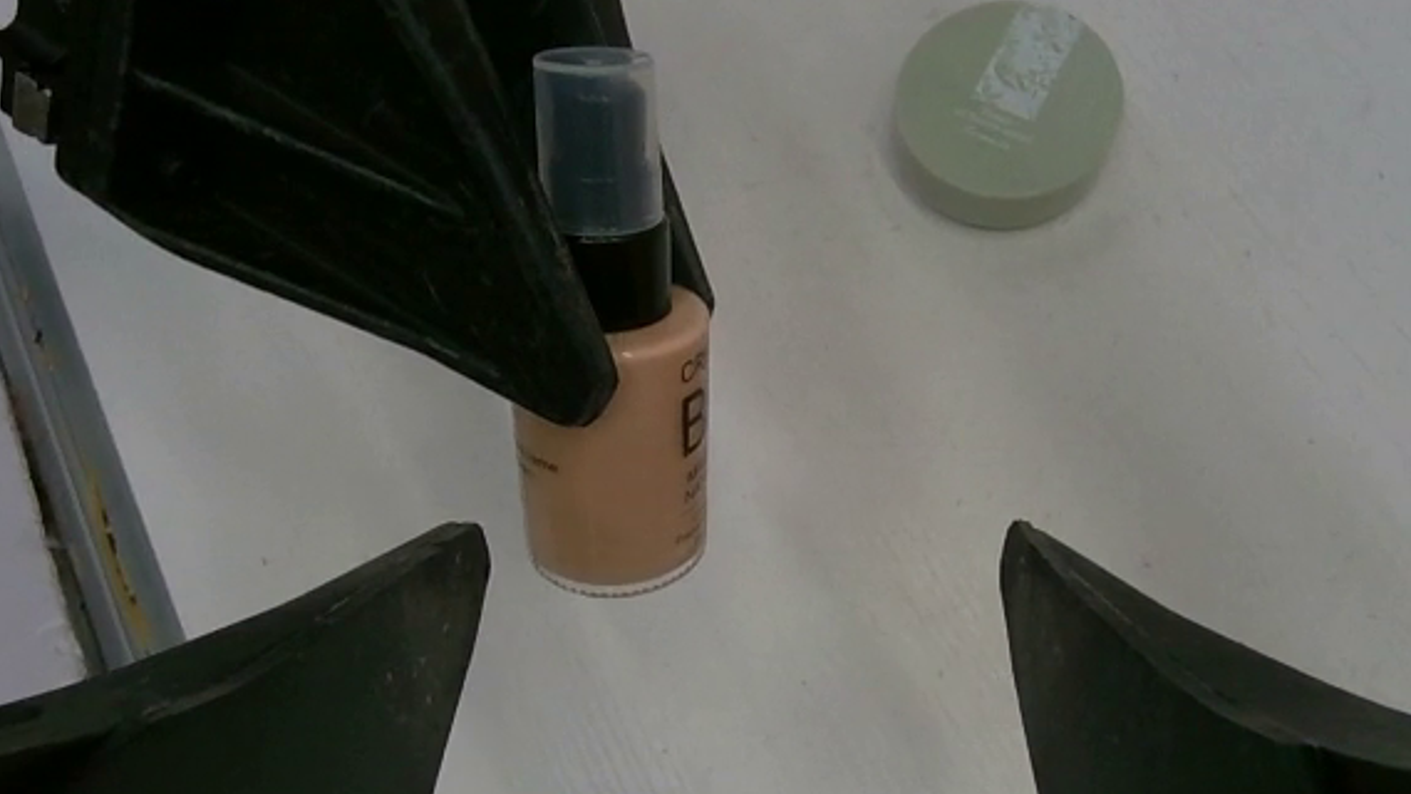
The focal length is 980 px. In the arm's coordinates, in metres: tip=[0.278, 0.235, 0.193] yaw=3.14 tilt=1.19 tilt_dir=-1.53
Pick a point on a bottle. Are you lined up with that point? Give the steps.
Bottle: pixel (613, 490)
Going straight down, the gripper lands at: (814, 651)
Offset right in the picture ≈ -0.024 m
Offset up in the picture ≈ 0.014 m
Picture right, in the arm's axes = (cos(yaw), sin(yaw)) = (cos(3.14), sin(3.14)) = (-1.000, 0.002)
Picture up, in the arm's axes = (-sin(yaw), cos(yaw)) = (-0.002, -1.000)
Move = offset right × picture right + offset up × picture up = -0.024 × (-1.000, 0.002) + 0.014 × (-0.002, -1.000) = (0.024, -0.014) m
New position = tip + move = (0.278, 0.235) + (0.024, -0.014) = (0.302, 0.221) m
Distance to move = √(0.024² + (-0.014)²) = 0.028 m
Lined up (within 0.02 m)? 0.028 ≥ 0.02, so no
